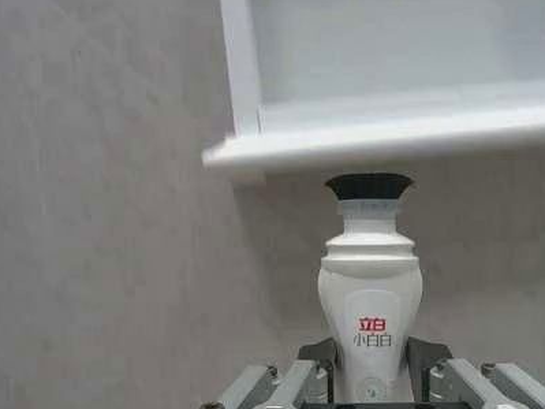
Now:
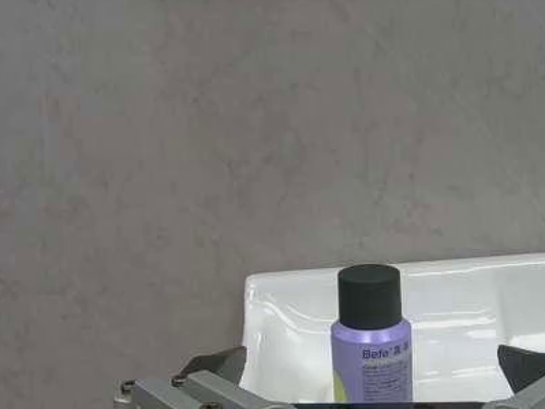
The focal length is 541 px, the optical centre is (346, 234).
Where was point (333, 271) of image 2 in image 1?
out of view
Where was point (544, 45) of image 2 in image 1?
out of view
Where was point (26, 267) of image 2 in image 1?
out of view
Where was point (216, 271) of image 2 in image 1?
out of view
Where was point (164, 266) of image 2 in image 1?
out of view
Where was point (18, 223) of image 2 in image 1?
out of view
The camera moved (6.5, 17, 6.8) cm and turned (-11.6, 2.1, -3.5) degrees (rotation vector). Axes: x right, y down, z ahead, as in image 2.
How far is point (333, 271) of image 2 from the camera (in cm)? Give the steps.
In image 1: out of view, so can't triangulate
Depth by eye: about 45.8 cm
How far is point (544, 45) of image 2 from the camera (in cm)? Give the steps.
In image 1: out of view, so can't triangulate
Depth by eye: about 44.4 cm
